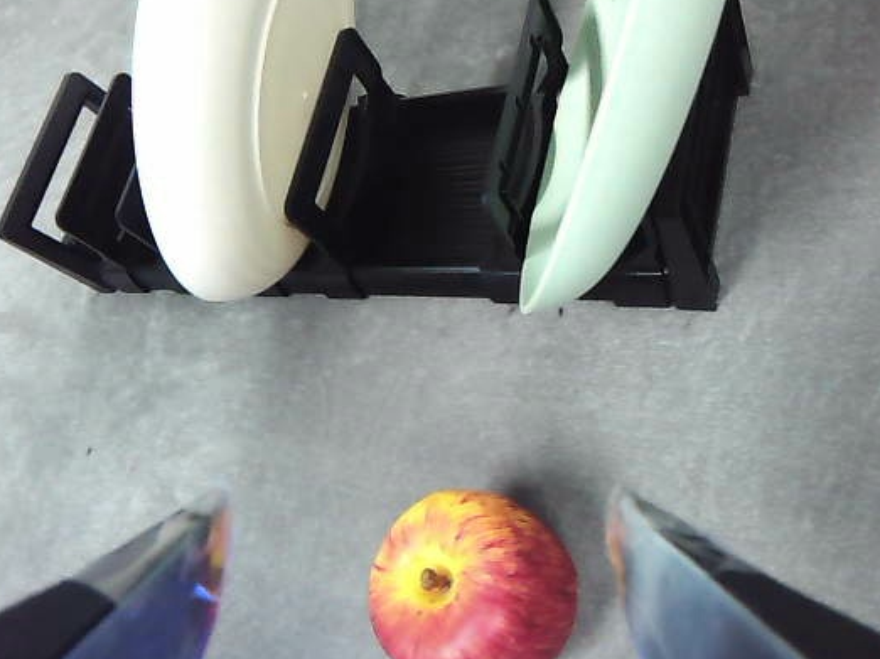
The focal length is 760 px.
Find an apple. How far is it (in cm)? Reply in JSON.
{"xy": [474, 580], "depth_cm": 25.3}
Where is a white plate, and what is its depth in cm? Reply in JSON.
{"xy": [235, 37], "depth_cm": 26.9}
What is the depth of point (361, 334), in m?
0.40
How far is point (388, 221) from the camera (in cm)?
40.7
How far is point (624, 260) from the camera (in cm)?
30.8
